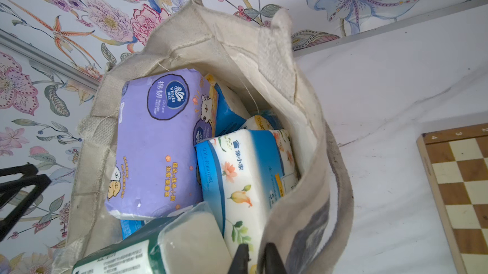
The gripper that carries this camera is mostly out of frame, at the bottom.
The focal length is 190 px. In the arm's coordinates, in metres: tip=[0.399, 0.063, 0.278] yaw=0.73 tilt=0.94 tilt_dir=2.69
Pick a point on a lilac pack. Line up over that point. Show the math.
Lilac pack: at (167, 113)
Spot straight below the gripper: (327, 237)
Offset right in the picture ≈ -0.095 m
Offset up in the picture ≈ 0.104 m
Picture right, in the arm's axes = (cos(yaw), sin(yaw)) = (cos(0.73), sin(0.73)) = (0.745, 0.667)
Picture up, in the arm's axes = (-sin(yaw), cos(yaw)) = (-0.667, 0.745)
Move = offset right · picture right + offset up · picture up = -0.095 · (0.745, 0.667) + 0.104 · (-0.667, 0.745) = (-0.140, 0.014) m
Goal = tip + move = (0.399, 0.063) + (-0.140, 0.014) = (0.259, 0.077) m
Length of the move = √((-0.140)² + 0.014²) = 0.141 m
Lined up before the move (within 0.02 m)? 0.141 ≥ 0.02, so no
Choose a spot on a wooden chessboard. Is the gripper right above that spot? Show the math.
Wooden chessboard: at (476, 158)
Spot straight below the gripper: (327, 237)
Offset right in the picture ≈ 0.197 m
Offset up in the picture ≈ 0.092 m
Picture right, in the arm's axes = (cos(yaw), sin(yaw)) = (cos(0.73), sin(0.73)) = (0.745, 0.667)
Picture up, in the arm's axes = (-sin(yaw), cos(yaw)) = (-0.667, 0.745)
Move = offset right · picture right + offset up · picture up = 0.197 · (0.745, 0.667) + 0.092 · (-0.667, 0.745) = (0.085, 0.200) m
Goal = tip + move = (0.399, 0.063) + (0.085, 0.200) = (0.484, 0.263) m
Length of the move = √(0.085² + 0.200²) = 0.217 m
Lined up (within 0.02 m)? 0.217 ≥ 0.02, so no
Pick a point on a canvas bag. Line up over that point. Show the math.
Canvas bag: at (204, 39)
Spot straight below the gripper: (327, 237)
Offset right in the picture ≈ -0.053 m
Offset up in the picture ≈ 0.161 m
Picture right, in the arm's axes = (cos(yaw), sin(yaw)) = (cos(0.73), sin(0.73)) = (0.745, 0.667)
Picture up, in the arm's axes = (-sin(yaw), cos(yaw)) = (-0.667, 0.745)
Move = offset right · picture right + offset up · picture up = -0.053 · (0.745, 0.667) + 0.161 · (-0.667, 0.745) = (-0.147, 0.085) m
Goal = tip + move = (0.399, 0.063) + (-0.147, 0.085) = (0.252, 0.148) m
Length of the move = √((-0.147)² + 0.085²) = 0.170 m
Lined up before the move (within 0.02 m)? 0.170 ≥ 0.02, so no
